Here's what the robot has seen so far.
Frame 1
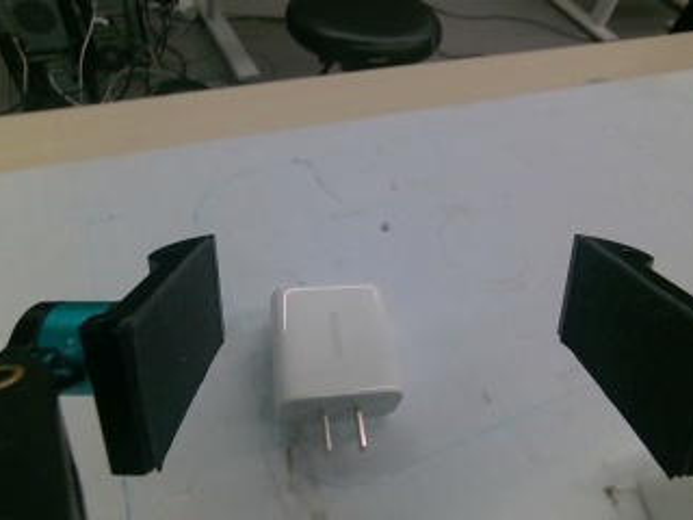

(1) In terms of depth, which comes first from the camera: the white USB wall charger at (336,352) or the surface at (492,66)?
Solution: the white USB wall charger at (336,352)
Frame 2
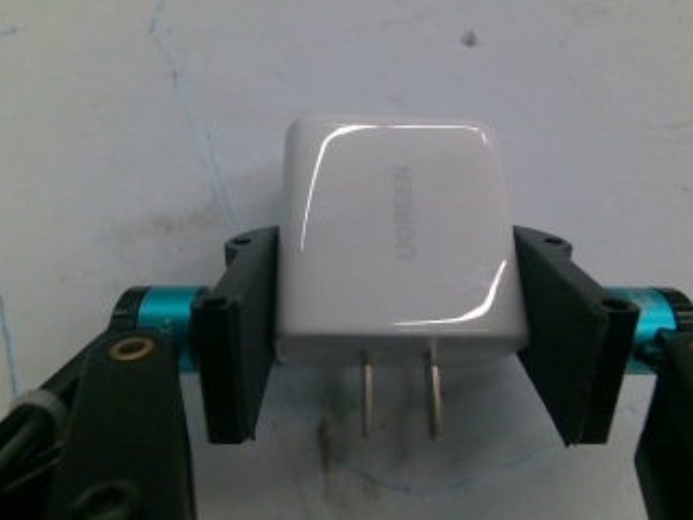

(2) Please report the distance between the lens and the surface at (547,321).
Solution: 79 millimetres
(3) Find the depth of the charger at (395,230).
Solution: 85 millimetres
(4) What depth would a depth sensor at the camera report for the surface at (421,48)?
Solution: 147 millimetres
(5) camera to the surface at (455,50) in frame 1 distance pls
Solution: 1739 millimetres
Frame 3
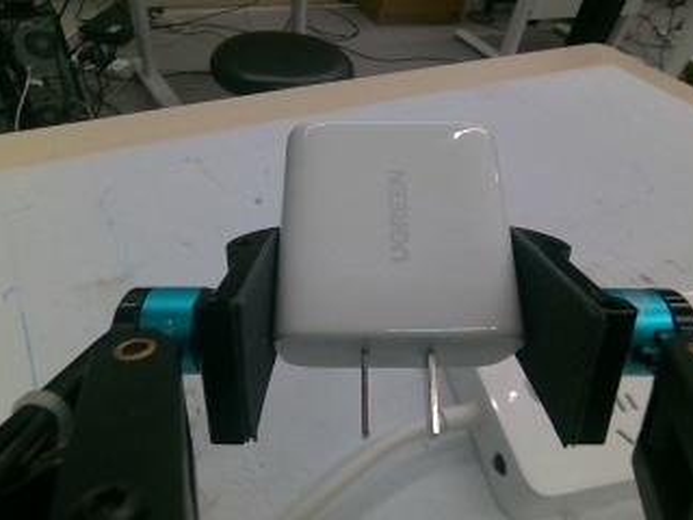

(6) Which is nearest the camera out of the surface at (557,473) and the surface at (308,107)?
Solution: the surface at (557,473)
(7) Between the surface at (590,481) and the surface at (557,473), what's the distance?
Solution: 13 millimetres
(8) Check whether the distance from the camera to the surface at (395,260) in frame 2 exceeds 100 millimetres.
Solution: no
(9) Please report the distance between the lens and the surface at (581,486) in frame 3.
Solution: 180 millimetres
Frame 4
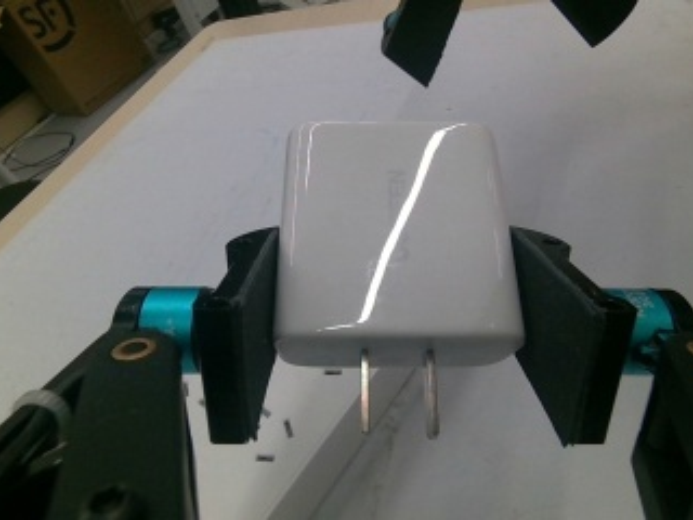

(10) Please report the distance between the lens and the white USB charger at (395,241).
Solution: 87 millimetres
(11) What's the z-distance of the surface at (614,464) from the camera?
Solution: 173 millimetres
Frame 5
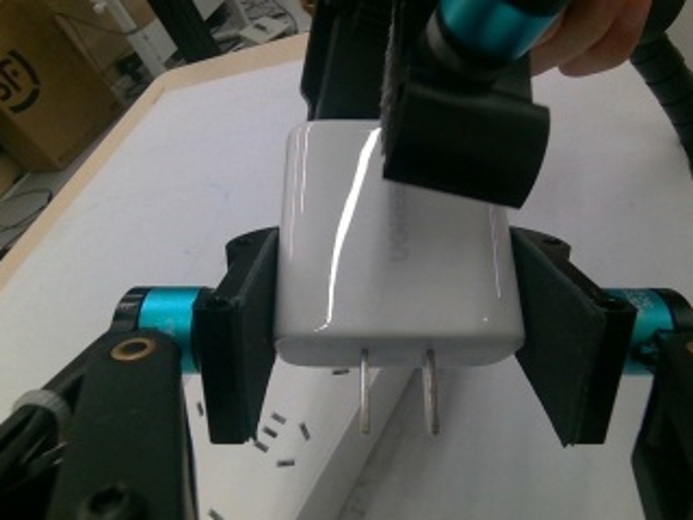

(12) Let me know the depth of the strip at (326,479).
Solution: 178 millimetres
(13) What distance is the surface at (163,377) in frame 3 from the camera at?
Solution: 63 millimetres
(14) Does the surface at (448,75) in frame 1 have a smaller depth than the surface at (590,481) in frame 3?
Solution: no
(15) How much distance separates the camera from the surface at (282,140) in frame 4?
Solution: 386 millimetres
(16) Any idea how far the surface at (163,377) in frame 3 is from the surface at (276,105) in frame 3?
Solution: 389 millimetres
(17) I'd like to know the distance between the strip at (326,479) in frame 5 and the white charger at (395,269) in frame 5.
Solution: 126 millimetres
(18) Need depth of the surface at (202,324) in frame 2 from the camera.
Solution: 68 millimetres
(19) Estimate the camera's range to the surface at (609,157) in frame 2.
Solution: 133 millimetres
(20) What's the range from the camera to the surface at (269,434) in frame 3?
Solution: 210 millimetres
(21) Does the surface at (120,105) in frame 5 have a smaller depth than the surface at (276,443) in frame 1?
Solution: no
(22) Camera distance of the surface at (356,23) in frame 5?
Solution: 139 millimetres
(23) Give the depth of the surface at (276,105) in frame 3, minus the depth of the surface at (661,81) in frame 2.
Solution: 272 millimetres
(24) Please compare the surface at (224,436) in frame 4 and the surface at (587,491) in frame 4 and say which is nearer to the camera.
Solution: the surface at (224,436) in frame 4
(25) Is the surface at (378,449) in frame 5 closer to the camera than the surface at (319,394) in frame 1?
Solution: no
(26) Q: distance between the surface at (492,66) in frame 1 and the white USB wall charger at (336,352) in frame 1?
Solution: 319 millimetres
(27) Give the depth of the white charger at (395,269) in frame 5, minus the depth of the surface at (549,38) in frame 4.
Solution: -298 millimetres
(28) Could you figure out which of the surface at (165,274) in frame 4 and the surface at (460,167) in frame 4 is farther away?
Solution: the surface at (165,274) in frame 4
